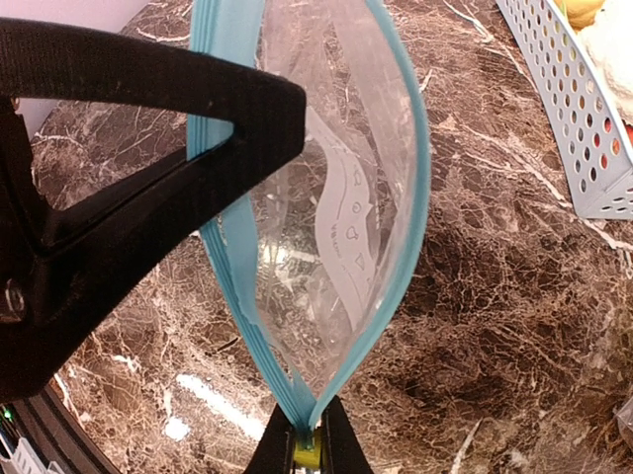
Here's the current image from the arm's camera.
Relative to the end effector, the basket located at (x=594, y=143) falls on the right.
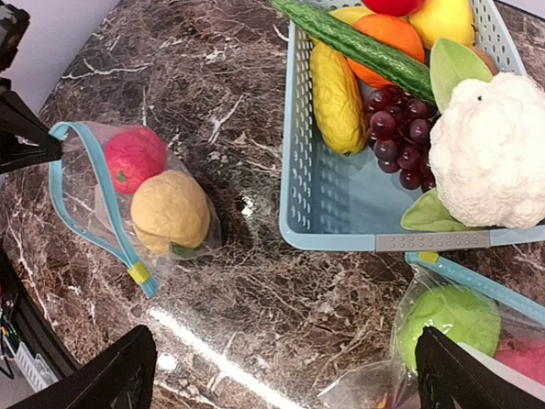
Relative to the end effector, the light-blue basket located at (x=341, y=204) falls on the right.
